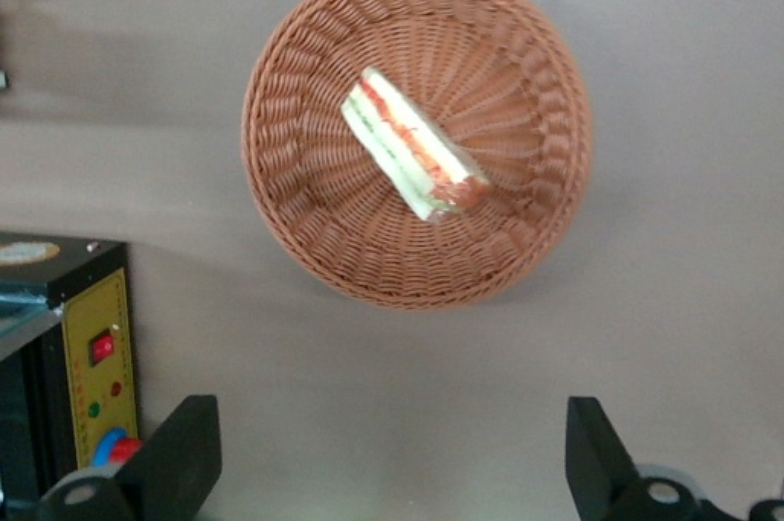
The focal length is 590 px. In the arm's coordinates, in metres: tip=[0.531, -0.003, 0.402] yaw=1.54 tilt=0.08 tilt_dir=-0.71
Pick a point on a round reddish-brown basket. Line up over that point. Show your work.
Round reddish-brown basket: pixel (301, 224)
Where the gripper would land: (441, 203)
Gap right in the picture ~ -0.132 m
Gap up in the picture ~ -0.040 m
Picture right, in the arm's axes = (cos(yaw), sin(yaw)) = (cos(1.54), sin(1.54)) = (0.031, 1.000)
Picture up, in the arm's axes = (-sin(yaw), cos(yaw)) = (-1.000, 0.031)
Move = gap right * picture right + gap up * picture up = -0.132 * (0.031, 1.000) + (-0.040) * (-1.000, 0.031) = (0.036, -0.133) m
Goal = tip + move = (0.531, -0.003) + (0.036, -0.133) = (0.567, -0.136) m
Length of the move = sqrt(0.036**2 + (-0.133)**2) = 0.138 m
Lined up before moving (within 0.02 m)? 0.138 >= 0.02, so no
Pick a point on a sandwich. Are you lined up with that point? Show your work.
Sandwich: pixel (408, 145)
Where the gripper would land: (441, 203)
Gap right in the picture ~ -0.027 m
Gap up in the picture ~ 0.038 m
Picture right, in the arm's axes = (cos(yaw), sin(yaw)) = (cos(1.54), sin(1.54)) = (0.031, 1.000)
Picture up, in the arm's axes = (-sin(yaw), cos(yaw)) = (-1.000, 0.031)
Move = gap right * picture right + gap up * picture up = -0.027 * (0.031, 1.000) + 0.038 * (-1.000, 0.031) = (-0.039, -0.026) m
Goal = tip + move = (0.531, -0.003) + (-0.039, -0.026) = (0.492, -0.029) m
Length of the move = sqrt((-0.039)**2 + (-0.026)**2) = 0.047 m
Lined up (within 0.02 m)? 0.047 >= 0.02, so no
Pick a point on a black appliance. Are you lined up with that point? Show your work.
Black appliance: pixel (41, 361)
Where the gripper would land: (441, 203)
Gap right in the picture ~ -0.325 m
Gap up in the picture ~ -0.132 m
Picture right, in the arm's axes = (cos(yaw), sin(yaw)) = (cos(1.54), sin(1.54)) = (0.031, 1.000)
Picture up, in the arm's axes = (-sin(yaw), cos(yaw)) = (-1.000, 0.031)
Move = gap right * picture right + gap up * picture up = -0.325 * (0.031, 1.000) + (-0.132) * (-1.000, 0.031) = (0.122, -0.329) m
Goal = tip + move = (0.531, -0.003) + (0.122, -0.329) = (0.653, -0.332) m
Length of the move = sqrt(0.122**2 + (-0.329)**2) = 0.351 m
Lined up (within 0.02 m)? 0.351 >= 0.02, so no
